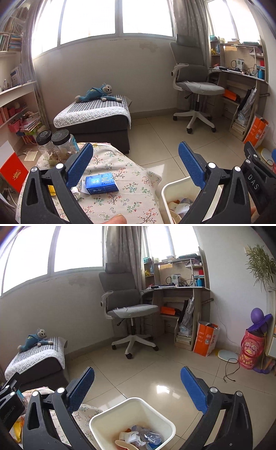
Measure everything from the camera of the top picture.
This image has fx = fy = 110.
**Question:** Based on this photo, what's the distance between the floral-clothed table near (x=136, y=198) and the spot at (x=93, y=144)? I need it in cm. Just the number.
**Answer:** 35.8

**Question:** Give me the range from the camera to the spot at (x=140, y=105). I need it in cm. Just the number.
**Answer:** 135.0

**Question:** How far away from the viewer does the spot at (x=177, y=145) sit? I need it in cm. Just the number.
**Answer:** 86.1

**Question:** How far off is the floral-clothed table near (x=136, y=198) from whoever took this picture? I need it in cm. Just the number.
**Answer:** 26.7

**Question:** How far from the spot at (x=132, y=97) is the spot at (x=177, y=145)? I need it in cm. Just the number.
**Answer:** 76.2

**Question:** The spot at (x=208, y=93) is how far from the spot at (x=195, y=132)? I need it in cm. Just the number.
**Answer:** 44.5

